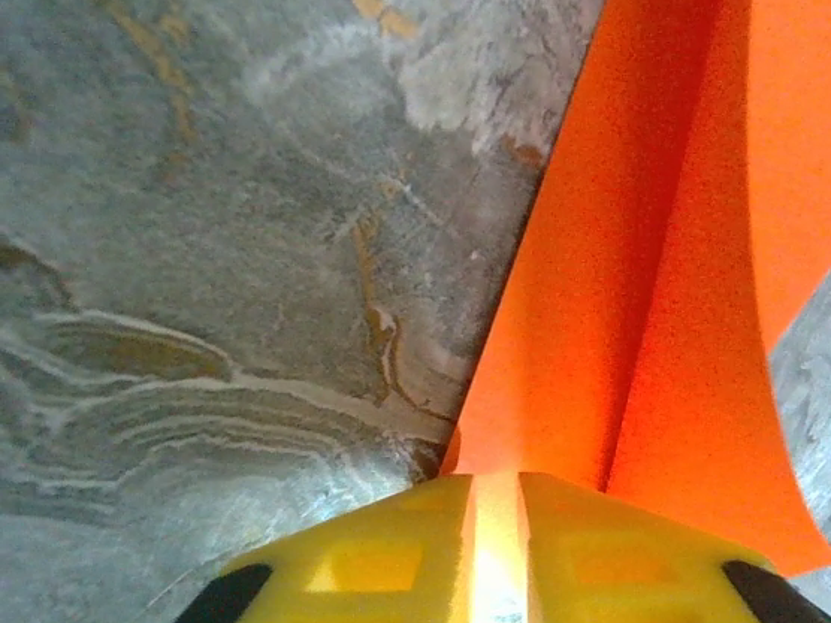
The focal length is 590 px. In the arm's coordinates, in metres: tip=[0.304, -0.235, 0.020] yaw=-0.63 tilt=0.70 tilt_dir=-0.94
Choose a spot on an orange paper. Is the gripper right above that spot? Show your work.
Orange paper: pixel (765, 75)
Spot straight below the gripper: (472, 481)
Gap right in the image: about 0.058 m
Gap up in the image: about 0.055 m
Image right, in the arm's axes = (cos(yaw), sin(yaw)) = (cos(-0.63), sin(-0.63)) = (0.808, -0.589)
Image up, in the arm's axes = (-sin(yaw), cos(yaw)) = (0.589, 0.808)
Move = gap right * image right + gap up * image up = 0.058 * (0.808, -0.589) + 0.055 * (0.589, 0.808) = (0.079, 0.010) m
Goal = tip + move = (0.304, -0.235) + (0.079, 0.010) = (0.383, -0.225) m
Length of the move = sqrt(0.079^2 + 0.010^2) = 0.080 m
Lined up (within 0.02 m)? 0.080 >= 0.02, so no
